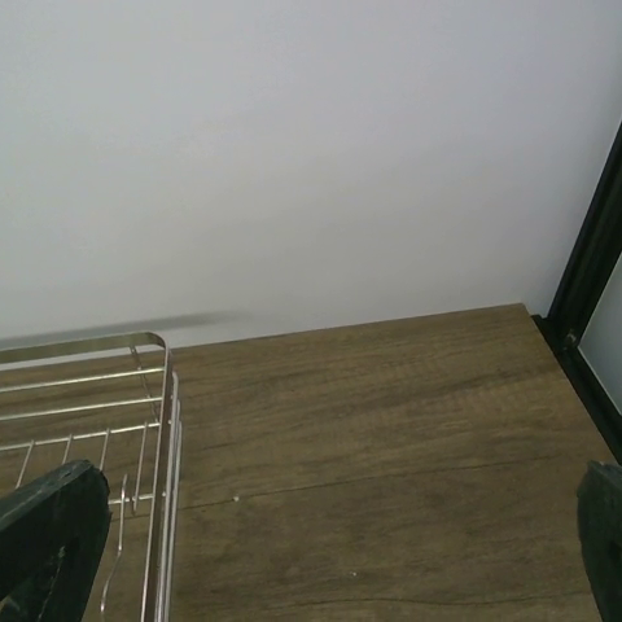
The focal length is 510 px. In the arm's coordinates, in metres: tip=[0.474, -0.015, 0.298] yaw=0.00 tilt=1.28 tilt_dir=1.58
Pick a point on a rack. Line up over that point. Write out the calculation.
Rack: pixel (9, 434)
Spot straight below the gripper: below the image
Offset right in the image ≈ -0.295 m
Offset up in the image ≈ 0.200 m
Image right, in the arm's axes = (cos(yaw), sin(yaw)) = (cos(0.00), sin(0.00)) = (1.000, 0.000)
Image up, in the arm's axes = (-sin(yaw), cos(yaw)) = (0.000, 1.000)
Move = offset right × image right + offset up × image up = -0.295 × (1.000, 0.000) + 0.200 × (0.000, 1.000) = (-0.295, 0.200) m
New position = tip + move = (0.474, -0.015) + (-0.295, 0.200) = (0.179, 0.185) m
Distance to move = √((-0.295)² + 0.200²) = 0.356 m
Lined up before moving (within 0.02 m)? 0.356 ≥ 0.02, so no
